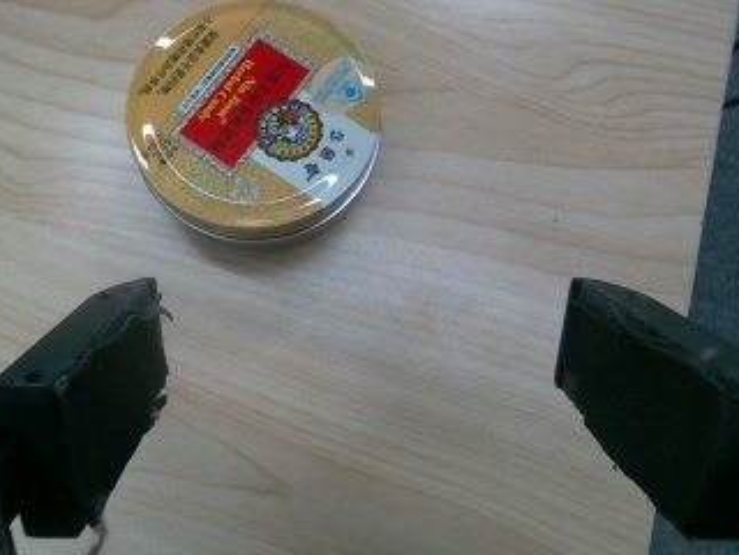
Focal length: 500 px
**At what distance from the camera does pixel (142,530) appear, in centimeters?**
Depth: 12.9 centimeters.

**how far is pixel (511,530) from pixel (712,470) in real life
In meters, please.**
I get 0.087 meters.

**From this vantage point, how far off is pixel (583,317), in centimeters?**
Maybe 9.0 centimeters.

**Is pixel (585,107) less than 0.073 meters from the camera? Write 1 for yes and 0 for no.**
0

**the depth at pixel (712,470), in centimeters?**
Roughly 6.7 centimeters.

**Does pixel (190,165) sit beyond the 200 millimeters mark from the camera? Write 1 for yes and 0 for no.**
0

